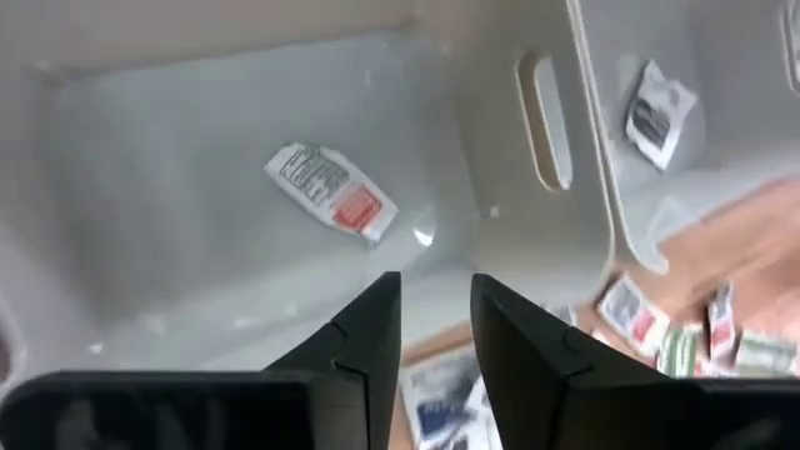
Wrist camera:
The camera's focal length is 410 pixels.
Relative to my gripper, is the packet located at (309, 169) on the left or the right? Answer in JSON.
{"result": "left"}
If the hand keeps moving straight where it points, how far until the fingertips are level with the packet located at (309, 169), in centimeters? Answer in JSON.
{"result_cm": 8.8}
